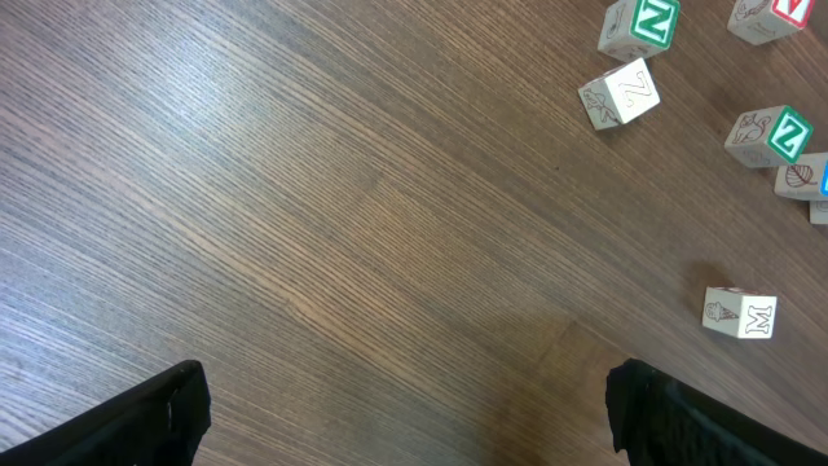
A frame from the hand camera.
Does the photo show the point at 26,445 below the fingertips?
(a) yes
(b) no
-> a
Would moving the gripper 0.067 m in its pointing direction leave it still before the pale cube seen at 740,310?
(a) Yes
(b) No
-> a
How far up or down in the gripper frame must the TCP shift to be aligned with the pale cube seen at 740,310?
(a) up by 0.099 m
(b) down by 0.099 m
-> b
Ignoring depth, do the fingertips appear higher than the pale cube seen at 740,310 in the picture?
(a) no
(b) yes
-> a
